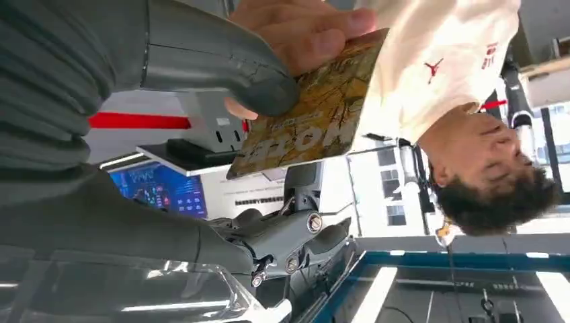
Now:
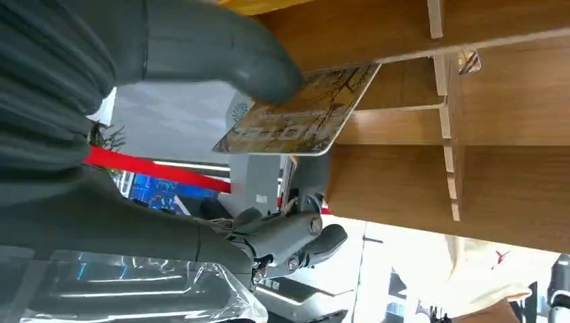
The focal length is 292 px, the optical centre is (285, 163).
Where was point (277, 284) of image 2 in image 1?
hidden
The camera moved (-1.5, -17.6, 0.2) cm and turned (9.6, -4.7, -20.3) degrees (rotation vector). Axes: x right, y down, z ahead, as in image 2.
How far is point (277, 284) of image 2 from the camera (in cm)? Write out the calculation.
Match in image 1: hidden, so can't triangulate
Depth ≈ 566.7 cm
